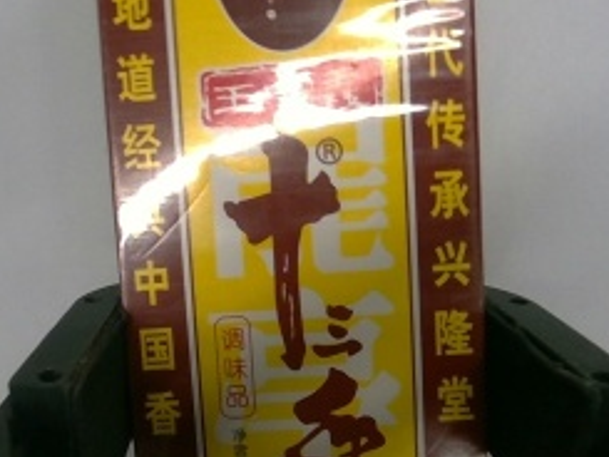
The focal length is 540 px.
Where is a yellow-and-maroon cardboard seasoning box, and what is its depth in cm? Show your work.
Position in the image: (289, 98)
Opposite edges: (121, 257), (478, 245)
Size in pixels = sqrt((478 - 121)^2 + (257 - 245)^2) = 357 px
Physical size ≈ 4.9 cm
Distance = focal length * physical size / size in pixels = 540 * 4.9 / 357 = 7.4 cm
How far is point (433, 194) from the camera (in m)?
0.07
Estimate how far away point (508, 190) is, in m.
0.10
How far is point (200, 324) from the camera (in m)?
0.08
